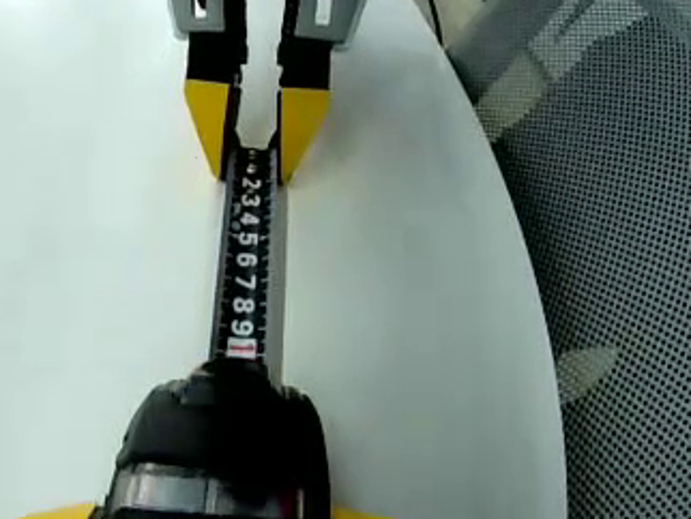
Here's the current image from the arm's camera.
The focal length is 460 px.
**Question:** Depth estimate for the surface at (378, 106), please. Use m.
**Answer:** ~0.270 m

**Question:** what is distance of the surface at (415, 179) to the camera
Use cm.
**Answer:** ~24.0 cm

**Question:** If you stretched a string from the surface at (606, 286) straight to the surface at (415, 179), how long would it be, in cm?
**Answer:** ~11.8 cm

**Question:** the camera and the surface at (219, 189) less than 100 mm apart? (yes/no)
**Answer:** No

